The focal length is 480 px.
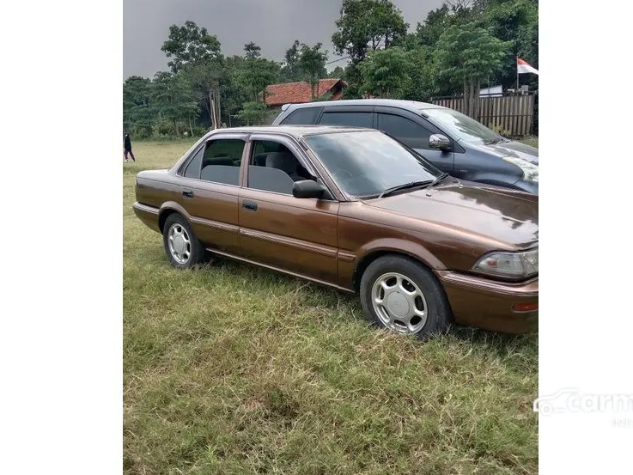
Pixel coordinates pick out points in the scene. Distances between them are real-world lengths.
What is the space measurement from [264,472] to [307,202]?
1.84 metres

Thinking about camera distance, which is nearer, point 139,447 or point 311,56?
point 139,447

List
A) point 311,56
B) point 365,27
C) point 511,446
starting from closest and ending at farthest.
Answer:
point 511,446 < point 311,56 < point 365,27

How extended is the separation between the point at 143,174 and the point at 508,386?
4005 mm

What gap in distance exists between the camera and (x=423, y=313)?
2.88 meters

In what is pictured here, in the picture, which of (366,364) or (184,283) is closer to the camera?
(366,364)

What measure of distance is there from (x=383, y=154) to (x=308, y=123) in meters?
2.80

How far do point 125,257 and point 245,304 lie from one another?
2156 mm

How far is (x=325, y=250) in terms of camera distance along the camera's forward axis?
10.9 ft

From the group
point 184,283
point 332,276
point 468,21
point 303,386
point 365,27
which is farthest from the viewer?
point 468,21

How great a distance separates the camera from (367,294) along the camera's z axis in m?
3.12

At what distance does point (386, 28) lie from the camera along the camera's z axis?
39.2 feet

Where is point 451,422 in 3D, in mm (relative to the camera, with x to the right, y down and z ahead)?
(643, 879, 2279)

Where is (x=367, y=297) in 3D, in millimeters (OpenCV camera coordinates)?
(333, 394, 3127)

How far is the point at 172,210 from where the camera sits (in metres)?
4.60

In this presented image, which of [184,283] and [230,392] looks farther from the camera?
[184,283]

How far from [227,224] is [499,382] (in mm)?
2455

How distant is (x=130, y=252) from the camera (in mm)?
5318

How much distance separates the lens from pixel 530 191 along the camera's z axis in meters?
4.61

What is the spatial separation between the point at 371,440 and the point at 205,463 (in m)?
0.75

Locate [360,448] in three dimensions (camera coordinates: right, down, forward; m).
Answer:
(0.20, 0.95, 2.17)

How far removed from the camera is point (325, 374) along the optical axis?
269cm

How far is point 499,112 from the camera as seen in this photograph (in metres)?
12.2
